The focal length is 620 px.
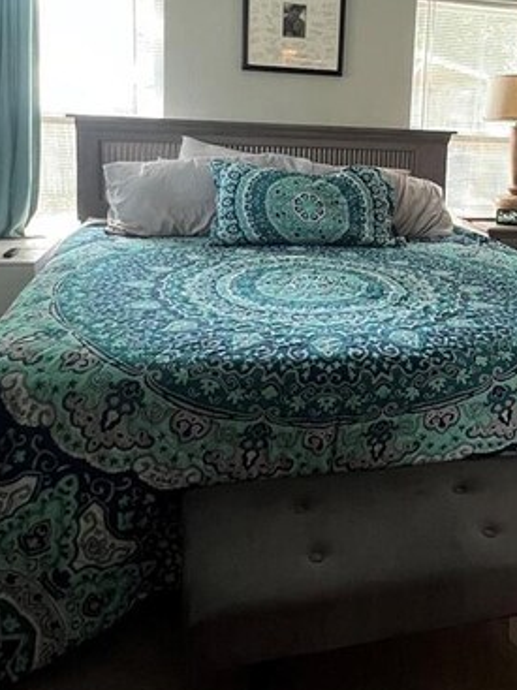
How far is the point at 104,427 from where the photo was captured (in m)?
1.47

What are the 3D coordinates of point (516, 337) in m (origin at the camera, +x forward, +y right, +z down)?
(1.58, 0.69, -0.03)

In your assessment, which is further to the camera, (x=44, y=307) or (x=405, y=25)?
(x=405, y=25)

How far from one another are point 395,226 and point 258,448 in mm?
1532

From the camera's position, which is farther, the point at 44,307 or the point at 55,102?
the point at 55,102

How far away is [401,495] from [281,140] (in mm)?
2338

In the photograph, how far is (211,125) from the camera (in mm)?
3179

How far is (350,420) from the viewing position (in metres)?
1.52

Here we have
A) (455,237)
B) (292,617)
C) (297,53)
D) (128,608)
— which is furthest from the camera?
(297,53)

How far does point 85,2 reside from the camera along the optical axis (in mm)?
3075

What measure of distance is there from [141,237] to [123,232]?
0.37 ft

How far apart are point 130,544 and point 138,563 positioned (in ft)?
0.23

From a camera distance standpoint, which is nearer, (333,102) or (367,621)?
(367,621)

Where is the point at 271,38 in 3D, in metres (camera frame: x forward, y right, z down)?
(3.15, 0.07, -1.69)

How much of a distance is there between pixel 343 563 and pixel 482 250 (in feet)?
5.12

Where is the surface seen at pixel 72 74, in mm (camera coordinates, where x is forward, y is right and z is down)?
(3180, -954, -1437)

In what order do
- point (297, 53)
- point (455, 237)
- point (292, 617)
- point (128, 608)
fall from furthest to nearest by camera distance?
point (297, 53) → point (455, 237) → point (128, 608) → point (292, 617)

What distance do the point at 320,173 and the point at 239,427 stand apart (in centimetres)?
154

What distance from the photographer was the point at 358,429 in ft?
5.02

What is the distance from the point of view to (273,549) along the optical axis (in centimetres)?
130

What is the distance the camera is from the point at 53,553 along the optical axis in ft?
5.07

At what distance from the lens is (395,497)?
1417 millimetres

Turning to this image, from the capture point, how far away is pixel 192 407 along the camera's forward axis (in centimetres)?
147
